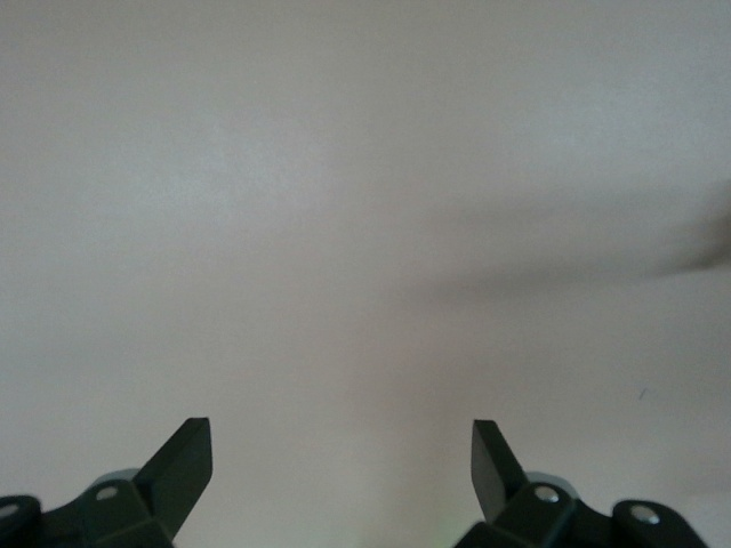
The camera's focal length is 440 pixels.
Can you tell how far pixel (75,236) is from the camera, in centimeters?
58.8 centimeters.
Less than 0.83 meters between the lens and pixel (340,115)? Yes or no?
yes
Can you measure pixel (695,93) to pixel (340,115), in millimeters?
The distance is about 440 millimeters.
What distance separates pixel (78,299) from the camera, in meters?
Approximately 0.605 meters.
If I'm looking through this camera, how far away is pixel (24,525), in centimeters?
It's about 9.5 centimeters away.
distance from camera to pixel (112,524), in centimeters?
9.4 centimeters, roughly.
